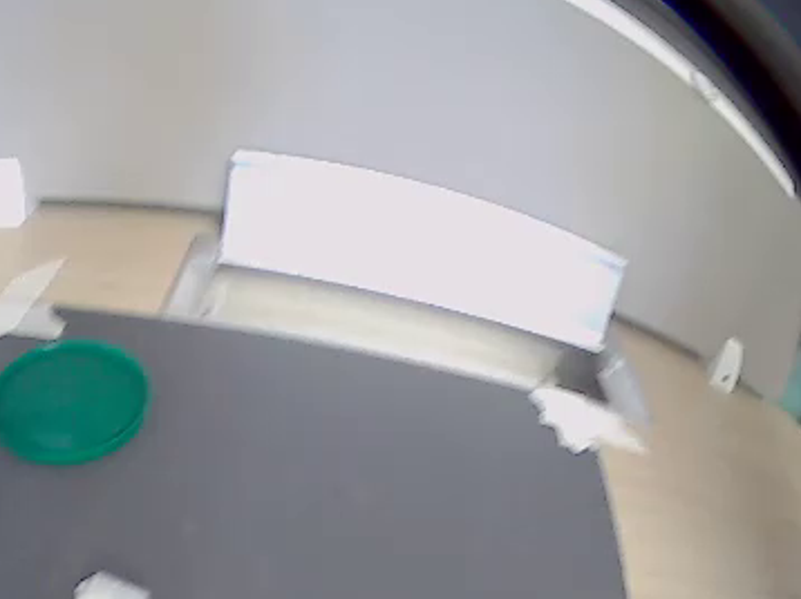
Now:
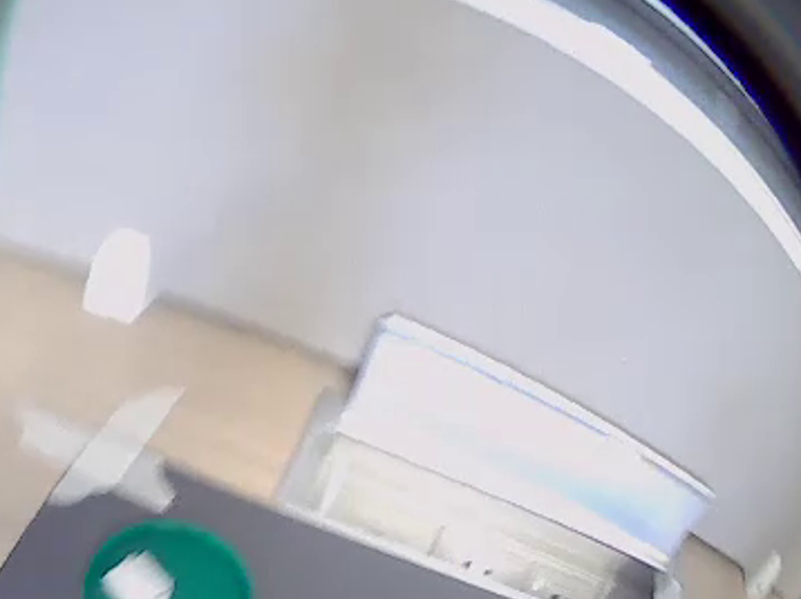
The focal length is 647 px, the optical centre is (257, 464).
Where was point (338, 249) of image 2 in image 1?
[186, 110]
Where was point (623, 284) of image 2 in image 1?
[452, 77]
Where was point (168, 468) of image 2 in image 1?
[58, 308]
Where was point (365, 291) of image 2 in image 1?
[217, 139]
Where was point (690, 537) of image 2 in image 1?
[620, 320]
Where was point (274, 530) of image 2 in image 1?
[163, 335]
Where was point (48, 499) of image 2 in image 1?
out of view
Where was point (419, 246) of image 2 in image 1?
[255, 89]
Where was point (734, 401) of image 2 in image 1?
[612, 166]
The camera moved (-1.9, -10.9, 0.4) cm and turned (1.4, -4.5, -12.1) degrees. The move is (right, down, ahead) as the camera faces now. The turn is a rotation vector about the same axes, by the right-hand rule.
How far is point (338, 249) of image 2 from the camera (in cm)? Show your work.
In image 1: (186, 110)
Lens distortion: too large to triangulate
Estimated depth ~ 38.0 cm
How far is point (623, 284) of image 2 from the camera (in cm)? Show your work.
In image 1: (452, 77)
Lens distortion: too large to triangulate
Estimated depth ~ 30.9 cm
